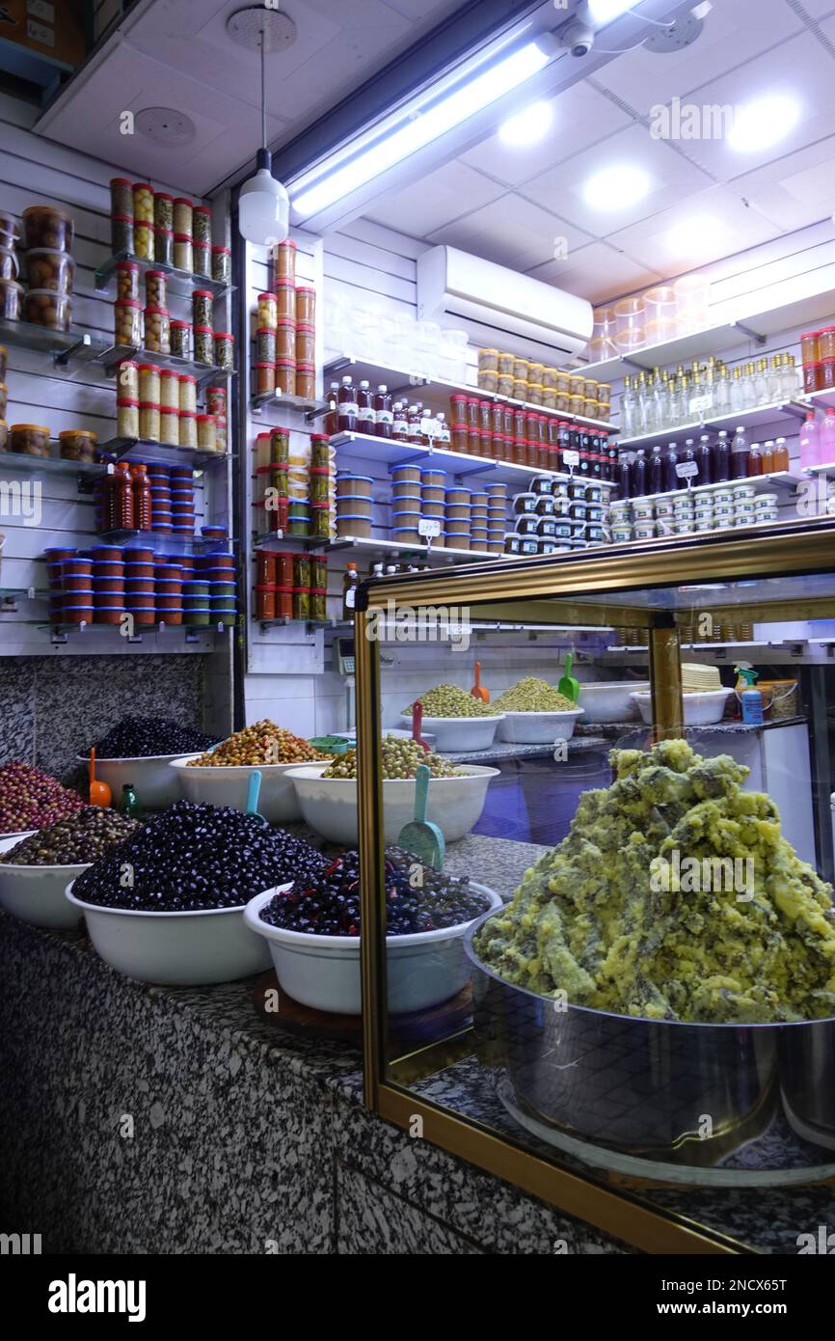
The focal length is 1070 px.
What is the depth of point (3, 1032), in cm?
171.4
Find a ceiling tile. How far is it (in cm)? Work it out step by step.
Pixel: (611, 155)
Endpoints: (525, 195), (697, 168)
Size in the image = √((697 - 525)² + (195 - 168)²) = 174 px
Physical size ≈ 61.5 cm
Distance from the camera = focal length · physical size / size in the image = 1070 · 61.5 / 174 = 378.2 cm
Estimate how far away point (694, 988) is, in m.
0.769
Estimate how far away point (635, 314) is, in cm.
472.4
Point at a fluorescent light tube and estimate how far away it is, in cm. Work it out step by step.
Pixel: (425, 127)
Endpoints: (296, 210), (546, 50)
Size in the image = √((546 - 296)² + (210 - 50)²) = 297 px
Physical size ≈ 80.9 cm
Distance from the camera = focal length · physical size / size in the image = 1070 · 80.9 / 297 = 291.5 cm
